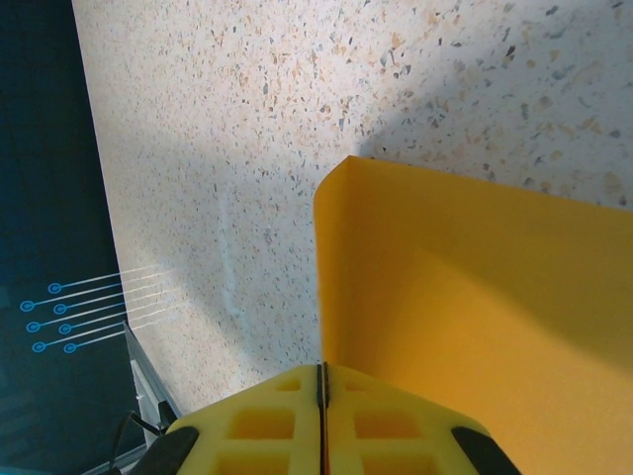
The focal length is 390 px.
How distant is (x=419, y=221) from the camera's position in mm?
117

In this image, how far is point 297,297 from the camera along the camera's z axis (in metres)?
0.192

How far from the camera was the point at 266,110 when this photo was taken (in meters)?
0.179

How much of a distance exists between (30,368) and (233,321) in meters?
0.546

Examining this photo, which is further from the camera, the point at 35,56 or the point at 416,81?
the point at 35,56

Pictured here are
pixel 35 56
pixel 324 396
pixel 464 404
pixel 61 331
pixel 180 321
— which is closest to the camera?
pixel 324 396

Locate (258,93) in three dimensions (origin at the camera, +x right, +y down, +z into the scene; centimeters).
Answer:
(-2.8, -7.0, 18.2)

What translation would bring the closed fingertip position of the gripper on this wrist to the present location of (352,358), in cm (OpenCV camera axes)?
(1.2, 1.2, 6.1)

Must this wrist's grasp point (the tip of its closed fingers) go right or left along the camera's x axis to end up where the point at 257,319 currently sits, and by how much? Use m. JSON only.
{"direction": "left", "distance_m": 0.038}

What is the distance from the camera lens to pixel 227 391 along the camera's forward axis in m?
0.305

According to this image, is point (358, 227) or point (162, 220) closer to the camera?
point (358, 227)

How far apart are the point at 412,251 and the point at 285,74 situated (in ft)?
0.311

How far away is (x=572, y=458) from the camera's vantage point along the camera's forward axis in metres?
0.095

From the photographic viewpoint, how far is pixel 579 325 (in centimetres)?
8.7

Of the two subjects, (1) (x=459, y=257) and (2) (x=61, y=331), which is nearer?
(1) (x=459, y=257)

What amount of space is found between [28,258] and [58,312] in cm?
9.9

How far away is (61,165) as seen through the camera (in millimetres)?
552

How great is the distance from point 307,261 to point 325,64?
83 mm

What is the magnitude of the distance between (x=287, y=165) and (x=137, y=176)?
27.7cm

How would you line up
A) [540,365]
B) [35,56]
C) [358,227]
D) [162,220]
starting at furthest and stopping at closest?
1. [35,56]
2. [162,220]
3. [358,227]
4. [540,365]

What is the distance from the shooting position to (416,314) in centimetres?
12.4

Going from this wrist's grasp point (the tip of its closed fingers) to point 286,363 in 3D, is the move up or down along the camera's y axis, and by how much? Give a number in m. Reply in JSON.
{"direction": "down", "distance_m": 0.033}

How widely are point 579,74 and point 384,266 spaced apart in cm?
7.5

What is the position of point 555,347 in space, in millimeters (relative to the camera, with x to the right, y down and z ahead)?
(57, 26, 92)

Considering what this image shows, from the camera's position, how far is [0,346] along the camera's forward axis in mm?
575

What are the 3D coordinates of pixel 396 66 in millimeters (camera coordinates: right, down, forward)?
(24, -53, 118)

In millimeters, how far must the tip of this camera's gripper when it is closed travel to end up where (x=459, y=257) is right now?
51
